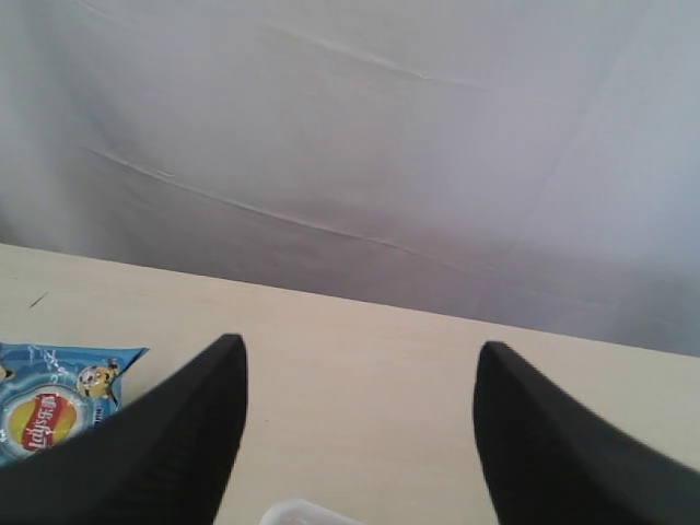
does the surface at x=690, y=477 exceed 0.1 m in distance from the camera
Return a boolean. false
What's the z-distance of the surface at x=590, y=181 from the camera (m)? about 0.788 m
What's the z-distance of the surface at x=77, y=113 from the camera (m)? about 0.807 m
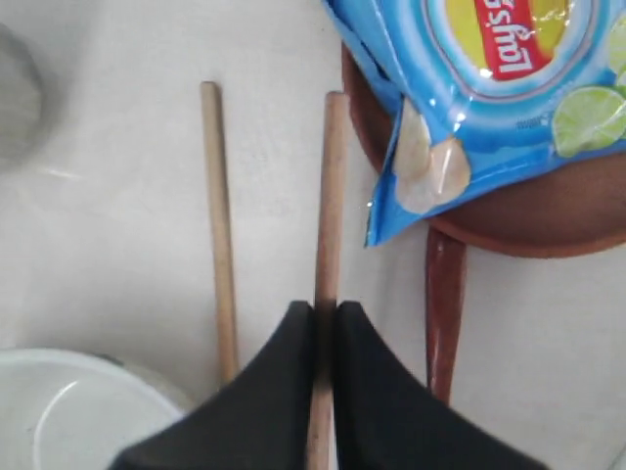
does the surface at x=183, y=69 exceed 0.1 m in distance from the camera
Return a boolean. true
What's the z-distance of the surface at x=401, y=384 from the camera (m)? about 0.081 m
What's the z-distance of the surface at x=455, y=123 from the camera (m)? about 0.148 m
